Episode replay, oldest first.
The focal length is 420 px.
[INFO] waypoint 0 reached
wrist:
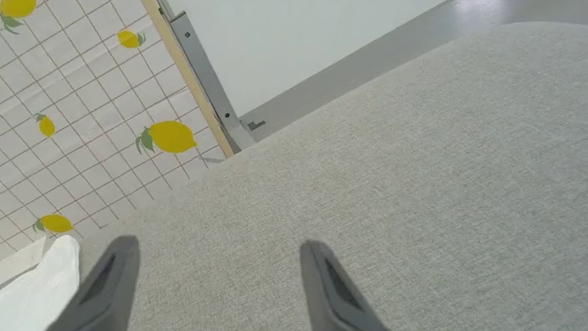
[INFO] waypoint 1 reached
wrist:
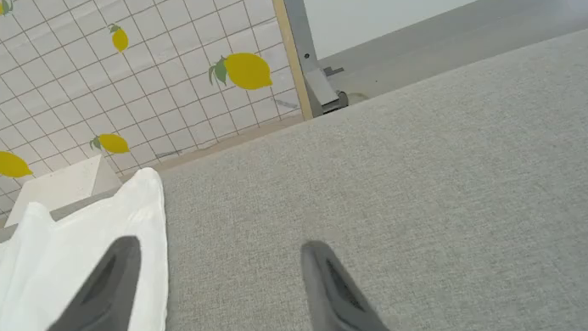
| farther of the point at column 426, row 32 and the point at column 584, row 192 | The point at column 426, row 32 |
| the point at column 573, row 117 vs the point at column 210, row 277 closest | The point at column 210, row 277 |
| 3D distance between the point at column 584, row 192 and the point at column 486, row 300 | 0.097 meters |
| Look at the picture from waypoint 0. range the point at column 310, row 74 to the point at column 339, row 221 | 0.895 meters |
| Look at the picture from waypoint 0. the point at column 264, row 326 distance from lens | 0.234 meters |
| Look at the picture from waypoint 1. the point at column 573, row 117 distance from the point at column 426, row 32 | 0.834 meters |
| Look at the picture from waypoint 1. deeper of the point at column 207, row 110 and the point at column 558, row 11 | The point at column 558, row 11 |
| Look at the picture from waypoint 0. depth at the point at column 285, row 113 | 1.162 meters |
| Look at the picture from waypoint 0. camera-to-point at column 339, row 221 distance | 0.289 meters |
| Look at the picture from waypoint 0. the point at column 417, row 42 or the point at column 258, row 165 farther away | The point at column 417, row 42 |
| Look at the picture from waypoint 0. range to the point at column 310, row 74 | 1.142 meters |
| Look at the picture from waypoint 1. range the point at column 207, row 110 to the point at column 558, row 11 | 0.829 meters |
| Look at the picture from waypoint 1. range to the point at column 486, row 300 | 0.224 meters |
